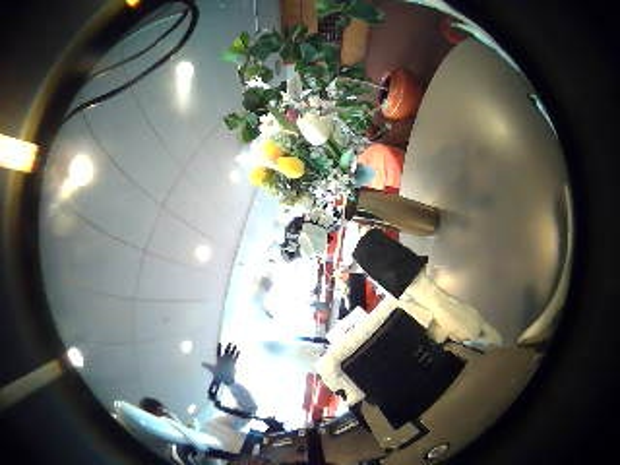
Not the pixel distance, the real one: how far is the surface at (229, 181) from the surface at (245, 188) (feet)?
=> 1.8ft
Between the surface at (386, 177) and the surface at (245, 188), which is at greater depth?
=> The surface at (245, 188)
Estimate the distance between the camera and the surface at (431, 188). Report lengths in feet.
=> 1.2ft
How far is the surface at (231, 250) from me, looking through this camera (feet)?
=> 9.7ft
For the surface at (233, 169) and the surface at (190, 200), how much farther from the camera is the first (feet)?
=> 2.9ft
